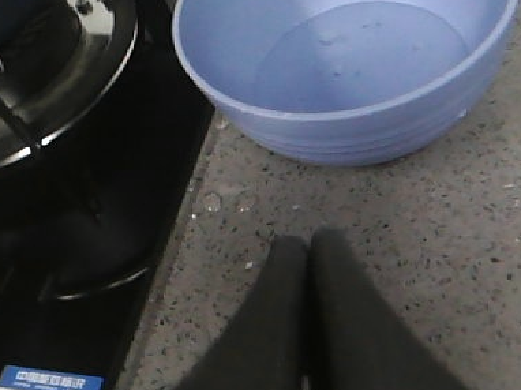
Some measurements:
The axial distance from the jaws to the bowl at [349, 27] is 0.250 metres.
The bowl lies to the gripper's right.
